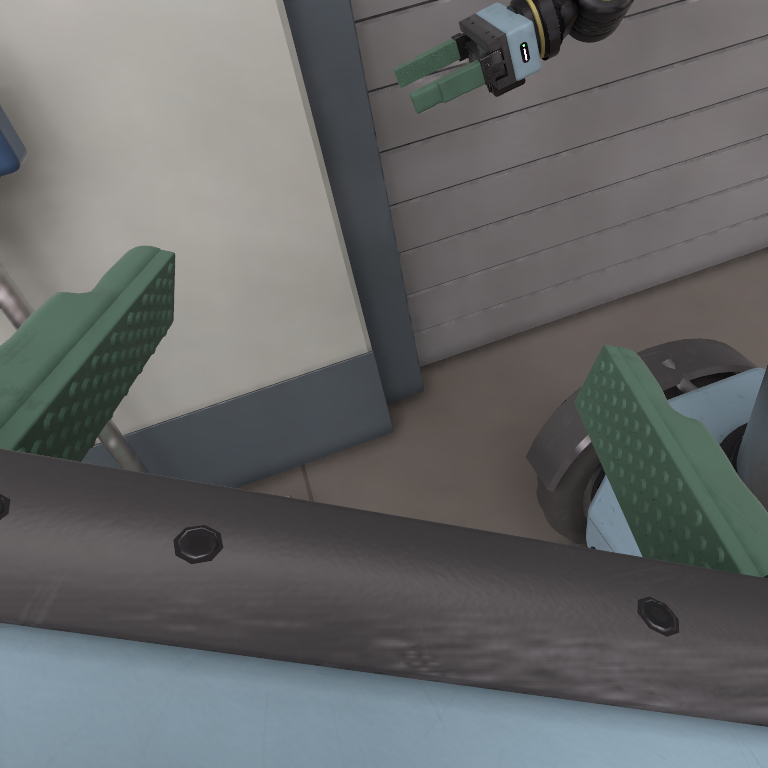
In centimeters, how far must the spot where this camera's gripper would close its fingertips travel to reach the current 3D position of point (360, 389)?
95.6

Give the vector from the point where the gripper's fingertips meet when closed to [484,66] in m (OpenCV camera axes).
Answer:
(0.098, -0.300, 0.419)

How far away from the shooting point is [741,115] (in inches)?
46.36

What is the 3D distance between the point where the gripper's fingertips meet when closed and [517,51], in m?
0.539

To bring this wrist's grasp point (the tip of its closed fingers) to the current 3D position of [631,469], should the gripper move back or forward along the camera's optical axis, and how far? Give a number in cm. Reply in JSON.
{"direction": "back", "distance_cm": 2.3}

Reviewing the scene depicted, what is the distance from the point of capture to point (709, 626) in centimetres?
6.5

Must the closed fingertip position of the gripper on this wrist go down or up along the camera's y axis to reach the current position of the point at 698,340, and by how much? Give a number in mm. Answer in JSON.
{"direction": "up", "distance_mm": 43}

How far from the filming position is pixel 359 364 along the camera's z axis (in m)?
1.069

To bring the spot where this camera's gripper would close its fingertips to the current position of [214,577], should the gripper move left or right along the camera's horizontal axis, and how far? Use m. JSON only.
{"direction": "left", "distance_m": 0.018}

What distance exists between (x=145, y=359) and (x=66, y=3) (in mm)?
727

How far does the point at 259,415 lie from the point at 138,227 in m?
0.398

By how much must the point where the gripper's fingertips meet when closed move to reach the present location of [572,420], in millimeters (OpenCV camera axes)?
(237, 60, 581)

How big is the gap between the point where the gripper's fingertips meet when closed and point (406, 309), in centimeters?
98.7

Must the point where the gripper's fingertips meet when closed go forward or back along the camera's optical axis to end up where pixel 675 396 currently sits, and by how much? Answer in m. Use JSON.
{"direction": "forward", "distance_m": 0.562}

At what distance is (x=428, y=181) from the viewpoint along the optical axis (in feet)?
3.503

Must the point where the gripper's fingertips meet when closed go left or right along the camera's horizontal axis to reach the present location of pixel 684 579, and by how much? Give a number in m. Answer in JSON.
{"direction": "right", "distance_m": 0.035}

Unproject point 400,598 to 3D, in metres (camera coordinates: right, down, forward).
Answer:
(0.002, 0.022, 0.058)

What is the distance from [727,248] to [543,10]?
105.9cm

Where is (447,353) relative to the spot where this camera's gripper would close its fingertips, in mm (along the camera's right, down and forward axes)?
(145, -57, 1184)

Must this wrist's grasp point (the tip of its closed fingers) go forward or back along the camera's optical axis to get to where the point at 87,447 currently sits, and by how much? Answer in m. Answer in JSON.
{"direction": "back", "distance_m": 0.045}
